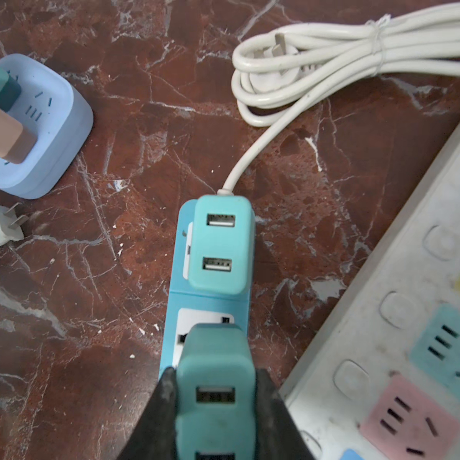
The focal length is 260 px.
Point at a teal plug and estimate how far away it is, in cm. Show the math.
Position in the image: (214, 350)
Opposite edges: (178, 391), (254, 391)
Size in pixels = 254 − 178 = 76 px
Real size ≈ 2.4 cm
Distance = focal length × real size ÷ size in pixels = 260 × 2.4 ÷ 76 = 8.2 cm
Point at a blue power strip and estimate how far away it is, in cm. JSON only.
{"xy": [208, 300], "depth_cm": 15.4}
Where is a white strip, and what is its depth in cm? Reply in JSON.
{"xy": [450, 239], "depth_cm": 13.9}
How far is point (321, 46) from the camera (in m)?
0.180
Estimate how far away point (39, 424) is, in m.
0.188
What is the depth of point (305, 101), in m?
0.176
